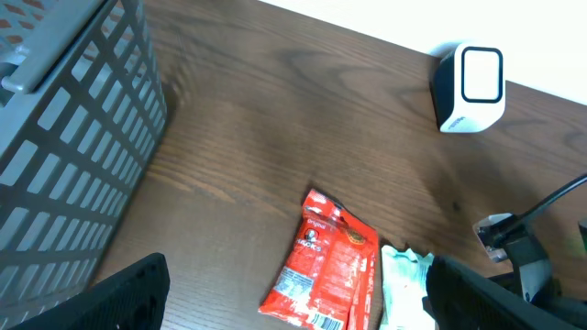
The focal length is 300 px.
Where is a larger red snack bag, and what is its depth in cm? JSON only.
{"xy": [318, 298], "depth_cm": 36.1}
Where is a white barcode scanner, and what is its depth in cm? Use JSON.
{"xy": [468, 85], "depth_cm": 44.5}
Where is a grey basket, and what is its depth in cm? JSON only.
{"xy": [84, 110], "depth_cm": 20.8}
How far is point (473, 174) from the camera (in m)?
0.49
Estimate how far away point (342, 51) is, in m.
0.52
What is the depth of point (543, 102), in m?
0.56
